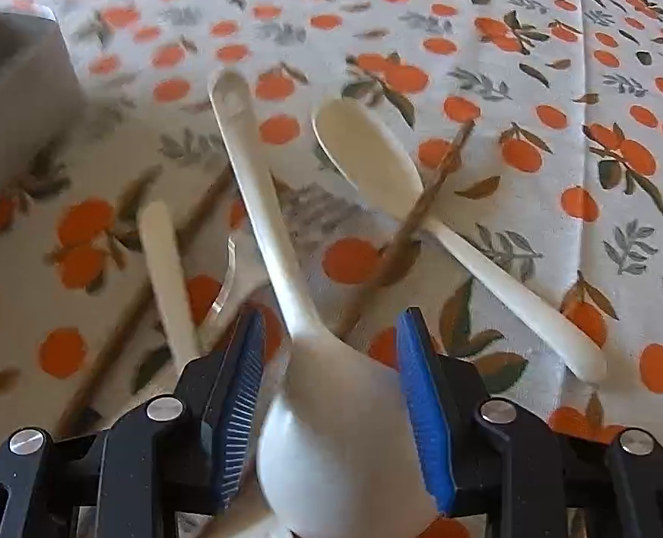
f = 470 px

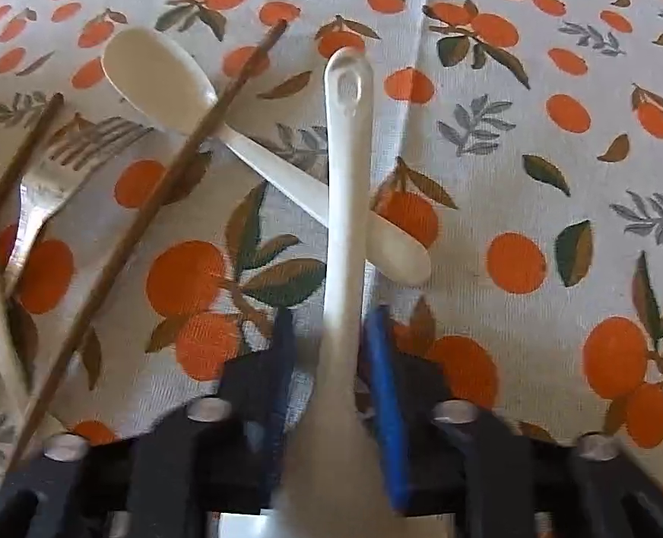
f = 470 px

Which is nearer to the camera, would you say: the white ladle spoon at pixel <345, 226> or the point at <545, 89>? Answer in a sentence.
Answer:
That would be the white ladle spoon at pixel <345, 226>.
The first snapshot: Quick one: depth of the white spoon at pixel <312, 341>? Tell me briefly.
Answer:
About 123mm.
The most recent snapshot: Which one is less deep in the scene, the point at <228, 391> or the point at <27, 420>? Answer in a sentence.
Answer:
It looks like the point at <228, 391> is nearer.
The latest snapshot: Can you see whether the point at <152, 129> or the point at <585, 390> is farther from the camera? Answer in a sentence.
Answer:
It would be the point at <152, 129>.
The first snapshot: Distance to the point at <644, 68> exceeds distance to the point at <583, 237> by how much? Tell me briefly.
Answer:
Something like 81mm.
